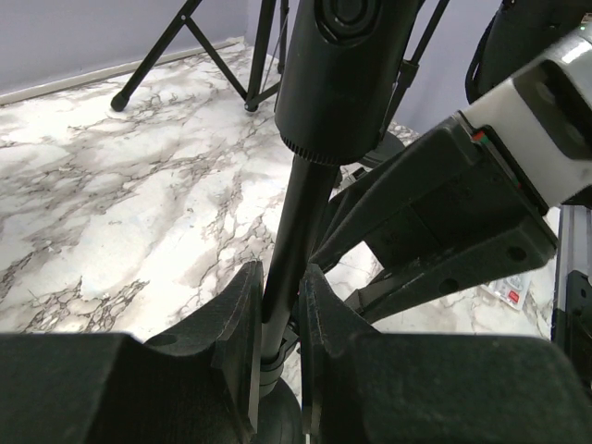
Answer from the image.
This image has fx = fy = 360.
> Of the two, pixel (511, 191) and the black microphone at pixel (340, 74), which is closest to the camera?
the black microphone at pixel (340, 74)
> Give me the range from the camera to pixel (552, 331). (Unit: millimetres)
425 millimetres
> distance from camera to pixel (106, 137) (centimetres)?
46.4 centimetres
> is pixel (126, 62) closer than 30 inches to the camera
yes
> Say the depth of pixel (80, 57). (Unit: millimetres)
547 millimetres
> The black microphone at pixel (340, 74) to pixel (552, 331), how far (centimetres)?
48.8 centimetres
